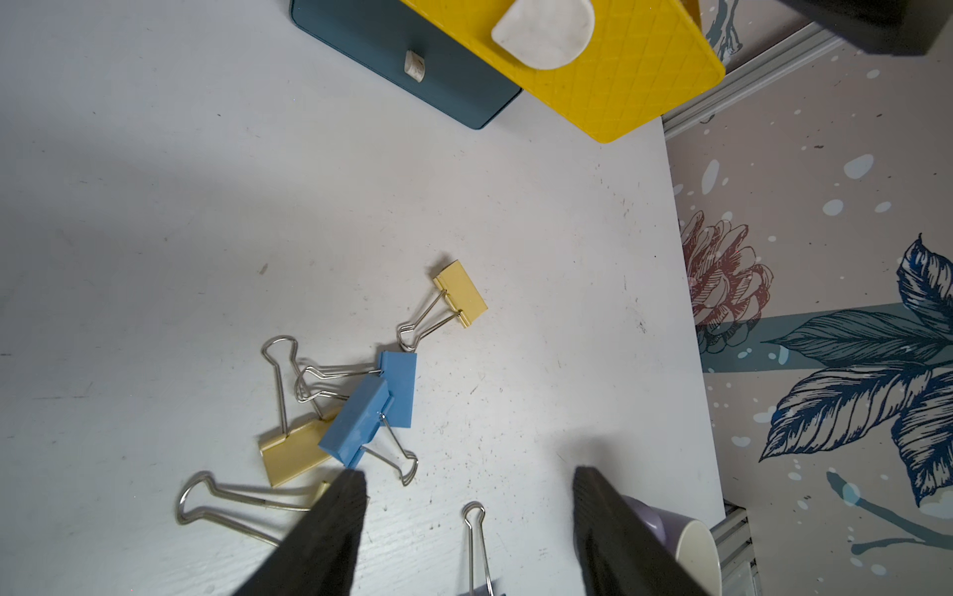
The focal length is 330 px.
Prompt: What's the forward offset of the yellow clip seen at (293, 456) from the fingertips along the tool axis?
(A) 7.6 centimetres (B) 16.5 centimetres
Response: (A) 7.6 centimetres

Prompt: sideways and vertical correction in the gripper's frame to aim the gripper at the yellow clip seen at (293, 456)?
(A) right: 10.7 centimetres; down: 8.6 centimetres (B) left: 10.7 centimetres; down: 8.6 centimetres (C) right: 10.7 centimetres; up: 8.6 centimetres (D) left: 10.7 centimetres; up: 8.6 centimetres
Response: (B) left: 10.7 centimetres; down: 8.6 centimetres

